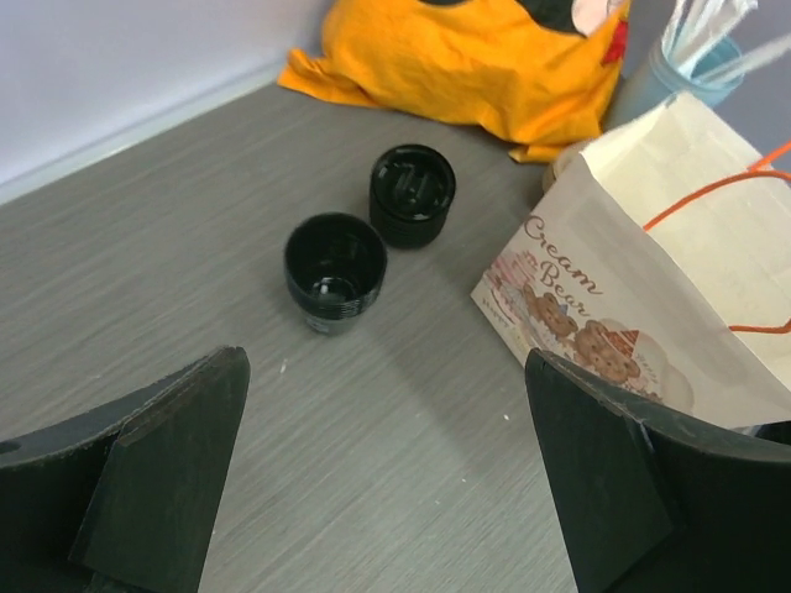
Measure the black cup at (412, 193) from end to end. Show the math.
Actual span ≈ 11.1 cm
Edge pixels: (412, 145), (412, 247)
Apparent span = 247 - 145 = 102 px
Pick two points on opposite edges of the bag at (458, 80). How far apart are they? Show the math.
Actual span ≈ 43.6 cm
Edge pixels: (278, 80), (617, 80)
Apparent span = 617 - 278 = 339 px
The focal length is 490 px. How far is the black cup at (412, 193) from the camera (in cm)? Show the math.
Depth = focal length * actual span / apparent span = 490 * 11.1 / 102 = 53.3 cm
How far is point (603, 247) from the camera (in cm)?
33.3
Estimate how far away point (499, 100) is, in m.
0.594
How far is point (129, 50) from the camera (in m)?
0.518
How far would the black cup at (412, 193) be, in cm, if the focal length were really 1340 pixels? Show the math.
Depth = focal length * actual span / apparent span = 1340 * 11.1 / 102 = 145.8 cm
